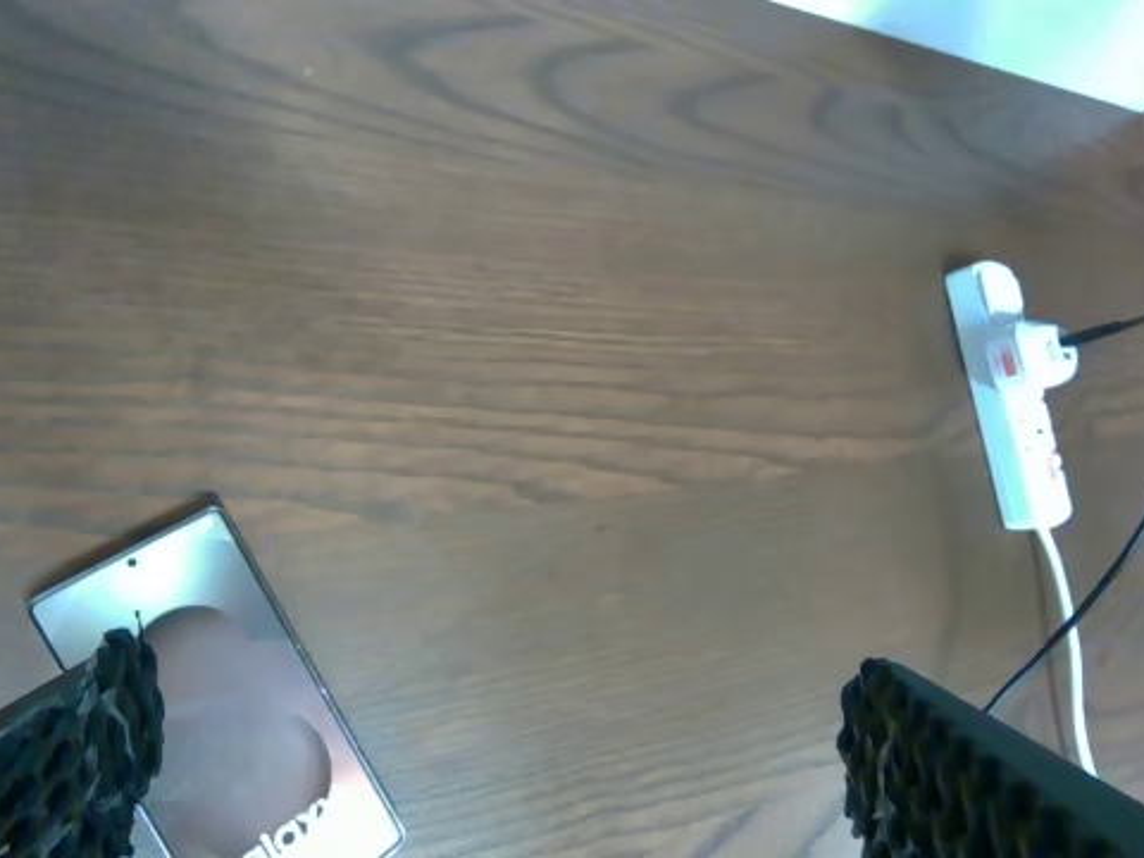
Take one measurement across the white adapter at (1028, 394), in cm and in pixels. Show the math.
True span: about 20.2 cm
Edge pixels: (996, 263), (1060, 522)
Span in pixels = sqrt((1060 - 996)^2 + (522 - 263)^2) = 267 px
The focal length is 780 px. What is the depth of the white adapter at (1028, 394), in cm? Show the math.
Depth = focal length * true span / span in pixels = 780 * 20.2 / 267 = 59.0 cm
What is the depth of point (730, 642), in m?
0.440
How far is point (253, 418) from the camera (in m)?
0.341
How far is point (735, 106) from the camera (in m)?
0.534
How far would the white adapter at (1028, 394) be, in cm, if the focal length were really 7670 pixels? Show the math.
Depth = focal length * true span / span in pixels = 7670 * 20.2 / 267 = 580.3 cm
